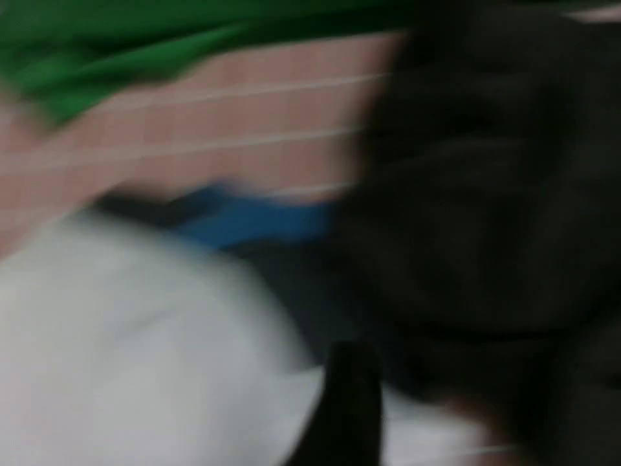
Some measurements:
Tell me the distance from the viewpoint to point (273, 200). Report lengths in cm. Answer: 35.2 centimetres
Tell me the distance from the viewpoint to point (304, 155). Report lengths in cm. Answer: 36.5 centimetres
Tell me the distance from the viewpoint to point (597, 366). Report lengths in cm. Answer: 28.5 centimetres
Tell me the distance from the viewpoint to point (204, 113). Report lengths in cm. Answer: 38.4 centimetres
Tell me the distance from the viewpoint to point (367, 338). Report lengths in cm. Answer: 30.9 centimetres
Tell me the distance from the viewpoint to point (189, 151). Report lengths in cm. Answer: 37.3 centimetres
